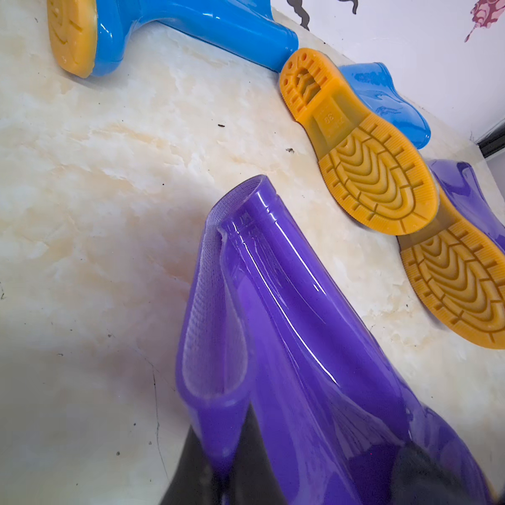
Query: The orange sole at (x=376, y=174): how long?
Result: 236 millimetres
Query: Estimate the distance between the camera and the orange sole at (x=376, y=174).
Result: 295 millimetres
